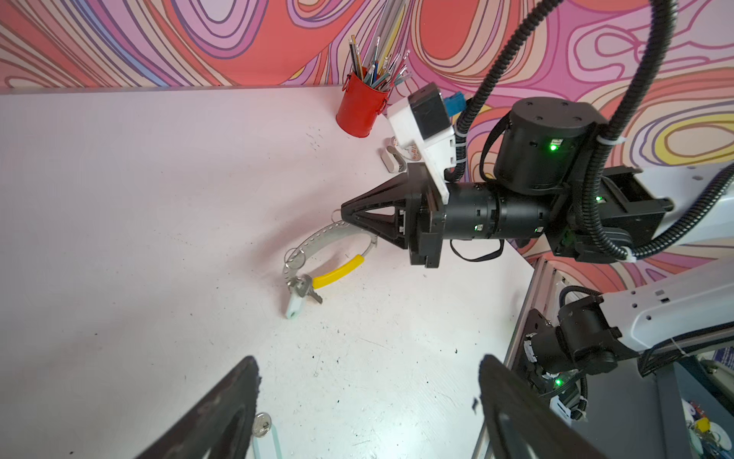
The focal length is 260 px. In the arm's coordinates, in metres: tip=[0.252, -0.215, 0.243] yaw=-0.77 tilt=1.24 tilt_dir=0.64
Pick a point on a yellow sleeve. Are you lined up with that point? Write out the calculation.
Yellow sleeve: pixel (337, 272)
Spot straight below the gripper: (264, 438)
Offset right in the picture ≈ 0.042 m
Offset up in the picture ≈ 0.155 m
Picture right, in the arm's axes = (cos(yaw), sin(yaw)) = (cos(-0.77), sin(-0.77)) = (0.718, -0.696)
Picture up, in the arm's axes = (-sin(yaw), cos(yaw)) = (0.696, 0.718)
Move = offset right · picture right + offset up · picture up = 0.042 · (0.718, -0.696) + 0.155 · (0.696, 0.718) = (0.138, 0.082) m
New position = tip + move = (0.252, -0.215) + (0.138, 0.082) = (0.390, -0.133) m
Length of the move = √(0.138² + 0.082²) = 0.161 m
Lined up (within 0.02 m)? 0.161 ≥ 0.02, so no
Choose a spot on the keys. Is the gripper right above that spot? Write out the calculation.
Keys: pixel (302, 287)
Spot straight below the gripper: (264, 438)
Offset right in the picture ≈ 0.005 m
Offset up in the picture ≈ 0.137 m
Picture right, in the arm's axes = (cos(yaw), sin(yaw)) = (cos(-0.77), sin(-0.77)) = (0.718, -0.696)
Picture up, in the arm's axes = (-sin(yaw), cos(yaw)) = (0.696, 0.718)
Move = offset right · picture right + offset up · picture up = 0.005 · (0.718, -0.696) + 0.137 · (0.696, 0.718) = (0.099, 0.095) m
New position = tip + move = (0.252, -0.215) + (0.099, 0.095) = (0.351, -0.120) m
Length of the move = √(0.099² + 0.095²) = 0.137 m
Lined up (within 0.02 m)? 0.137 ≥ 0.02, so no
